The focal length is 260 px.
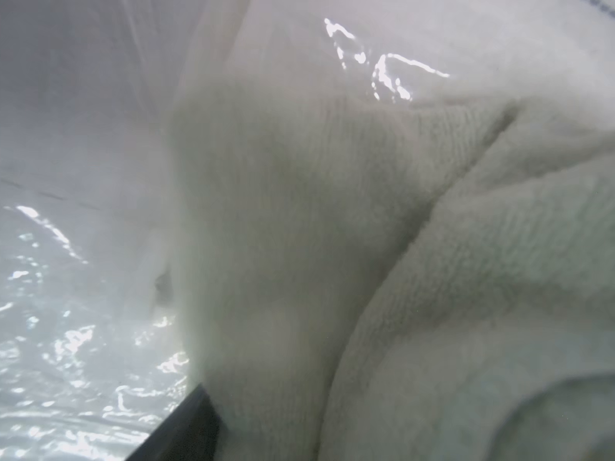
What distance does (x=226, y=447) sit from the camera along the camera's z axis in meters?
0.071

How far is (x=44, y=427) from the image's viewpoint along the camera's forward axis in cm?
8.9

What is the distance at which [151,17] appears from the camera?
0.306 ft

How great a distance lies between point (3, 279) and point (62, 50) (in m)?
0.079

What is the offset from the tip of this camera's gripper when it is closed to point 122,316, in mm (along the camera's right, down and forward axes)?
(-71, -22, 1)

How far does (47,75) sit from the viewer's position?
0.087 m

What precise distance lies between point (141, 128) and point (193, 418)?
0.092m

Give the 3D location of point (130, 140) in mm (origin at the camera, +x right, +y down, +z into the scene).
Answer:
(-66, -31, 93)

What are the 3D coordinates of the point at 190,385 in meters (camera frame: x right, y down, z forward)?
(-0.047, 0.058, 0.099)

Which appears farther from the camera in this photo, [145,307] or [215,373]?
[145,307]

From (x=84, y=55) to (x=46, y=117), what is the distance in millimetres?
25

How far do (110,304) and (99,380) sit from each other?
0.028 m

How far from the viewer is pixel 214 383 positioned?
0.080 metres

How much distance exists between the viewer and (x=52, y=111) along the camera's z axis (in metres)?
0.087

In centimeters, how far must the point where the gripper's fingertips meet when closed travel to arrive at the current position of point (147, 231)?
8.0

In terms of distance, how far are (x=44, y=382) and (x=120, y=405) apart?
2.8 cm

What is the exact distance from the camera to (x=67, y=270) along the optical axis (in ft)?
0.293

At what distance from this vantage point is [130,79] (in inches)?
3.63

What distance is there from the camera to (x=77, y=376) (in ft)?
0.299

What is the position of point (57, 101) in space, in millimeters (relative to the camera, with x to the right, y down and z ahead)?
(-89, -43, 87)
